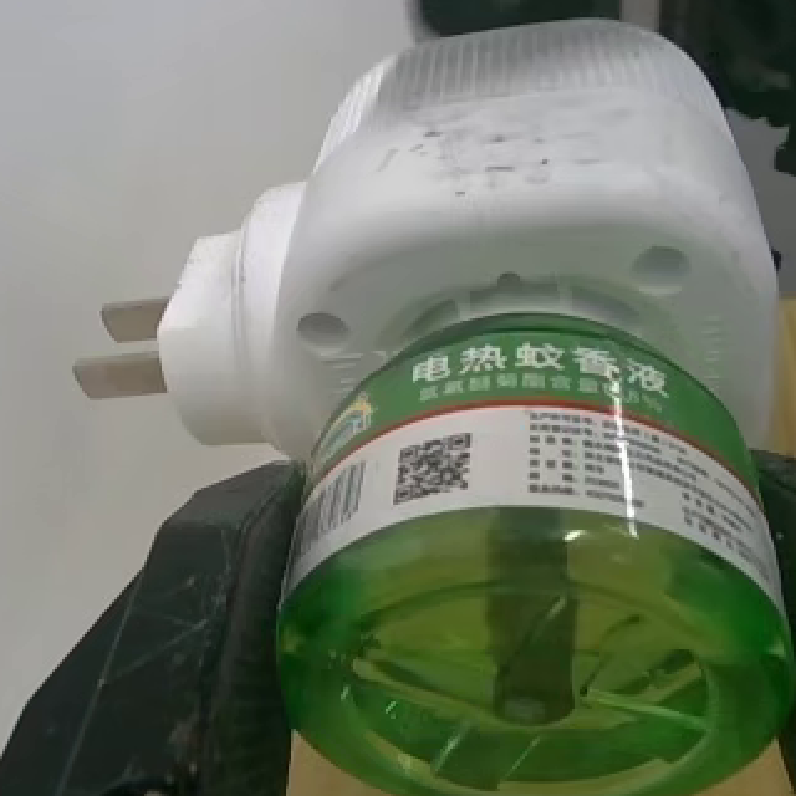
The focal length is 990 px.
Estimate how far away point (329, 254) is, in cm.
8.8
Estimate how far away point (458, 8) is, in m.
0.119
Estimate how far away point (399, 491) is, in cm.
7.2
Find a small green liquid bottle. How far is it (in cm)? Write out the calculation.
Pixel: (536, 633)
Edge pixels: (292, 567), (774, 567)
Apparent size = 774 - 292 = 482 px
Real size ≈ 3.7 cm
Distance = focal length × real size / apparent size = 990 × 3.7 / 482 = 7.6 cm
